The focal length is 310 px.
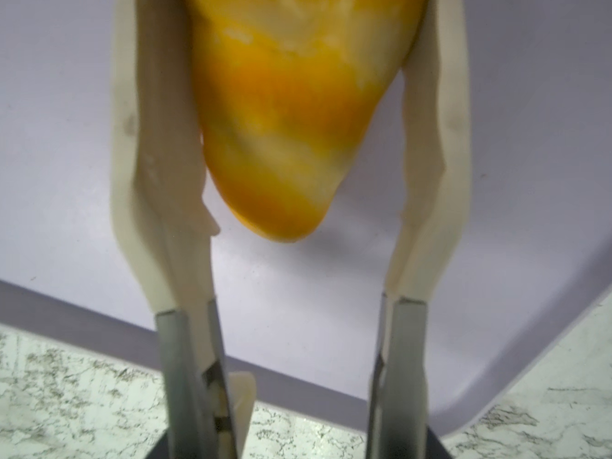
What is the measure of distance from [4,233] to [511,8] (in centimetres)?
18.9

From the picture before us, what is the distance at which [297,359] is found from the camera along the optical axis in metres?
0.152

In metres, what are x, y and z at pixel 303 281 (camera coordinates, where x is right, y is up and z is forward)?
(-0.001, -0.021, 0.133)

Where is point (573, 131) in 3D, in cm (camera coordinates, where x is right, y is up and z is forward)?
(9.7, 3.4, 11.3)

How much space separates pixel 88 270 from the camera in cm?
12.3

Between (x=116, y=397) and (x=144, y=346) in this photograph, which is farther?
(x=116, y=397)

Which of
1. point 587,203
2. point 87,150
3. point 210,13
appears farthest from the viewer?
point 587,203

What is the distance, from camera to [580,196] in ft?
0.411

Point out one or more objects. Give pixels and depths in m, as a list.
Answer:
- fake bread croissant (293, 103): 0.079 m

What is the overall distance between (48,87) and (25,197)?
0.128ft

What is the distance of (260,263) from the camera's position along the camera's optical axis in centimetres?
12.7

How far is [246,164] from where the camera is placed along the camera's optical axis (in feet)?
0.283

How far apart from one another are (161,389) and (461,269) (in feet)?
0.511

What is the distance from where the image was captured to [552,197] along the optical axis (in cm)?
12.4

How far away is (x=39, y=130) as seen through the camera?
9.9 centimetres

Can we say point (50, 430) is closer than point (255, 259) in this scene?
No

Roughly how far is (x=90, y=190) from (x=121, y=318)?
5.6 centimetres

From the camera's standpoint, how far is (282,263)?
0.128 m
